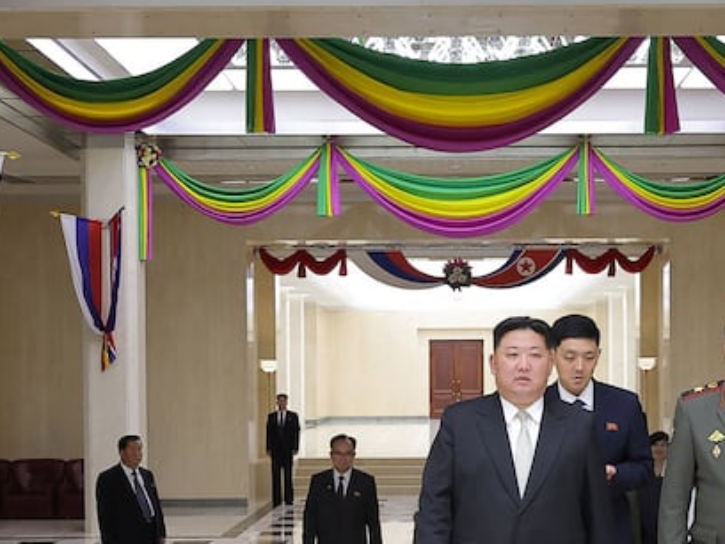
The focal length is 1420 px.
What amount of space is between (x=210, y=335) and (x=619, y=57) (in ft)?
39.5

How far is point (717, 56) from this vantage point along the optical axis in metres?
7.98

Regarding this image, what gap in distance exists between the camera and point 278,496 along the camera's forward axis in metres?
19.7

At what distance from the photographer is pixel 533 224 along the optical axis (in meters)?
19.1

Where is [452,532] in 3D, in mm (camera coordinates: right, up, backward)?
(279, -808, -4415)

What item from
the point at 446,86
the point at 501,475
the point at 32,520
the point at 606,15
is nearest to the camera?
the point at 501,475

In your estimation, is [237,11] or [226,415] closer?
[237,11]

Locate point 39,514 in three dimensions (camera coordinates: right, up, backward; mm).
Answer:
(-3964, -3004, -18137)

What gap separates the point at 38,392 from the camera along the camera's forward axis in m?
19.7

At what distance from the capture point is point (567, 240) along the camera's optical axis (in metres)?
19.2

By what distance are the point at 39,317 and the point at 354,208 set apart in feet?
14.8

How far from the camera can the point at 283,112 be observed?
46.8ft

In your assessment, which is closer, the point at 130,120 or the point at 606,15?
the point at 606,15

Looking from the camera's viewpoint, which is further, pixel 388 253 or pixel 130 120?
pixel 388 253

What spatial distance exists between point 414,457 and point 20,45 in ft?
55.5

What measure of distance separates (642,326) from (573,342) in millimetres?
18025

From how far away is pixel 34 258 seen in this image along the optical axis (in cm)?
1982

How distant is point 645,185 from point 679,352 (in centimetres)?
632

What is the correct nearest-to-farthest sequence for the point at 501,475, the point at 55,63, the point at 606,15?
the point at 501,475
the point at 606,15
the point at 55,63

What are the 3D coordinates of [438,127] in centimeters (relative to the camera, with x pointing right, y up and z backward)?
(44, 84, -826)

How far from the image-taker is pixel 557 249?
21049 mm

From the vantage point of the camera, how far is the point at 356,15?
6.90 metres

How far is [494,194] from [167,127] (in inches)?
140
